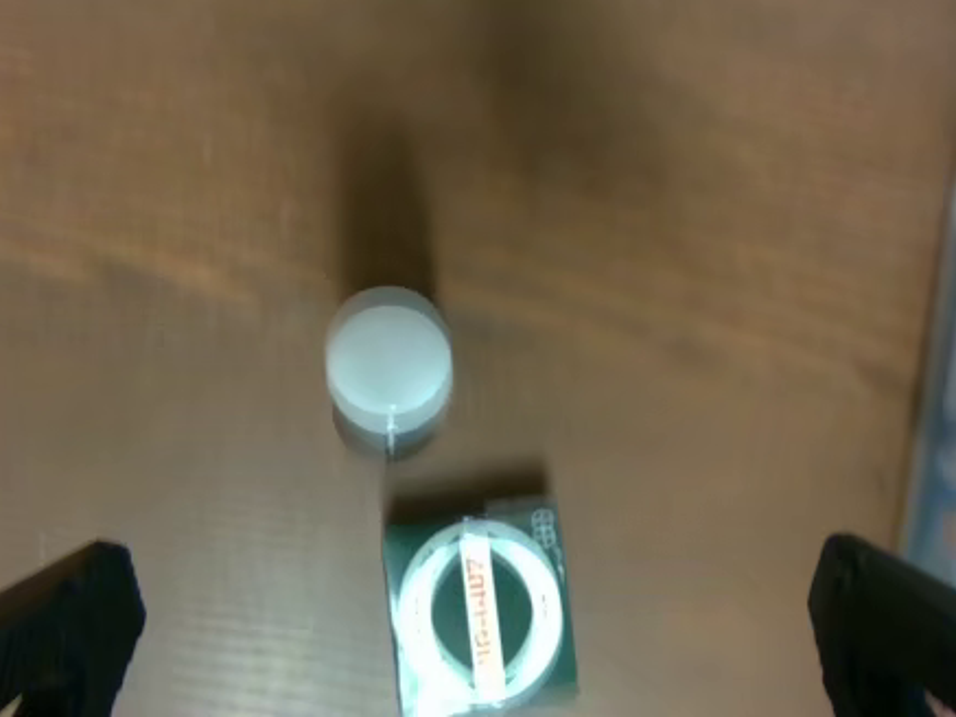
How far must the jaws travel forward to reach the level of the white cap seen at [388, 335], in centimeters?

About 7.6 centimeters, forward only.

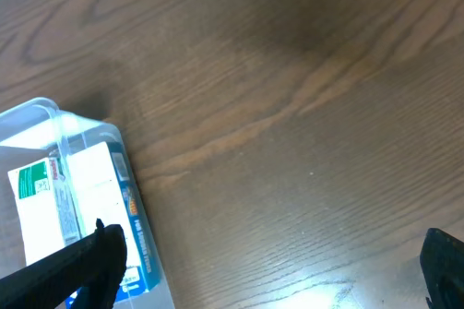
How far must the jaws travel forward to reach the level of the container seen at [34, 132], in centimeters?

About 22.2 centimeters, forward only.

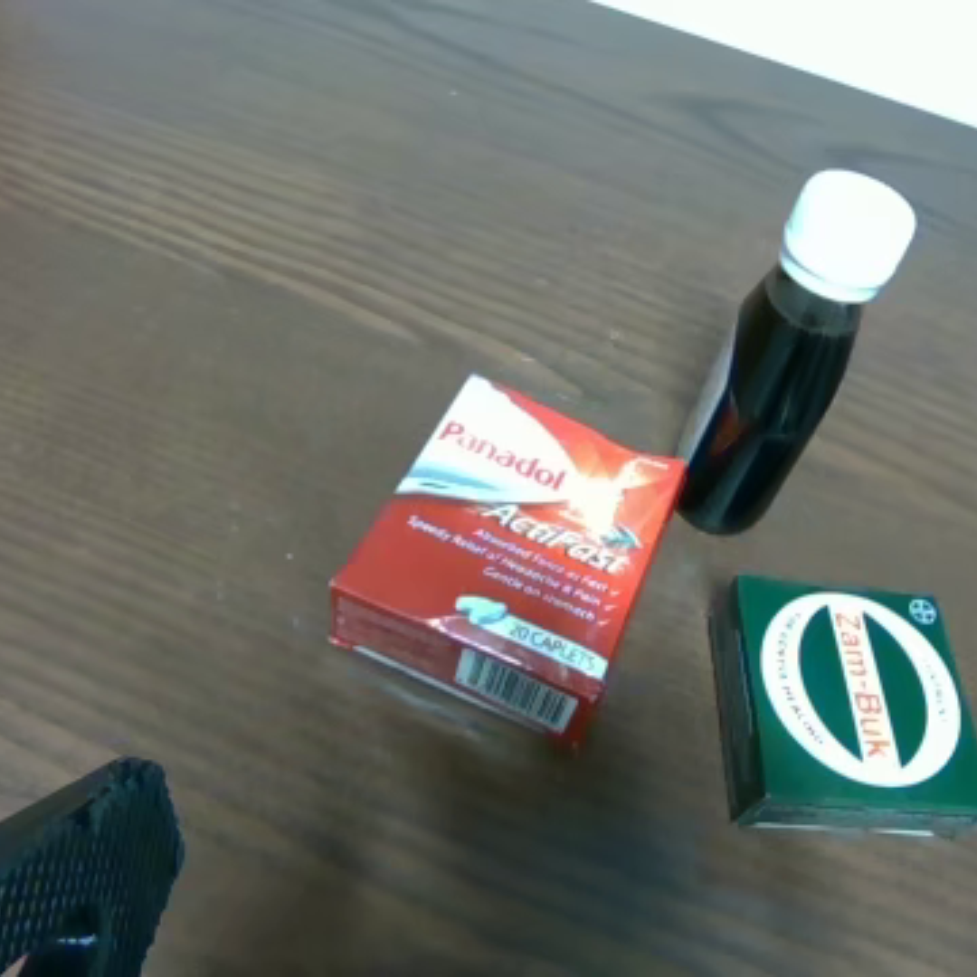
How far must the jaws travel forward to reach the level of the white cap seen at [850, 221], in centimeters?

About 15.6 centimeters, forward only.

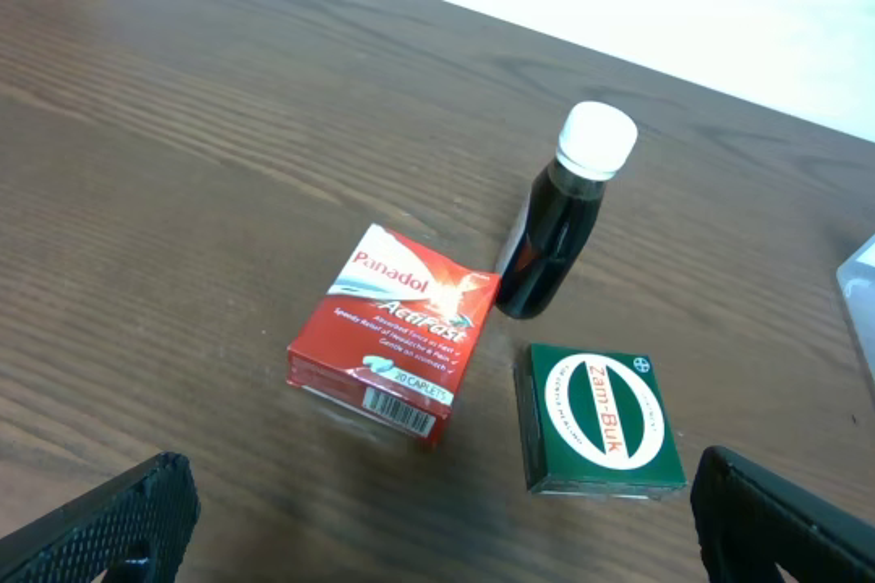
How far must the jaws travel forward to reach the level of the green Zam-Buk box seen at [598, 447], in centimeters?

About 9.8 centimeters, forward only.

